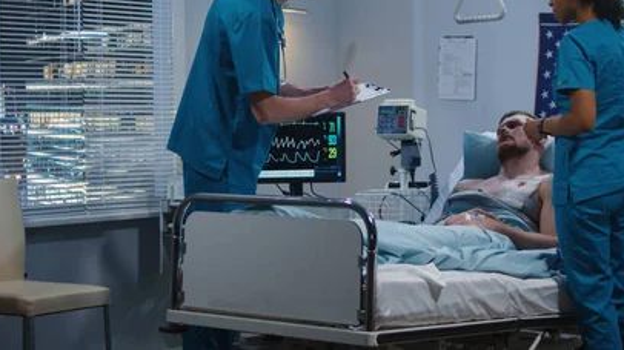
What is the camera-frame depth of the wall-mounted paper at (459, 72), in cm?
582.8
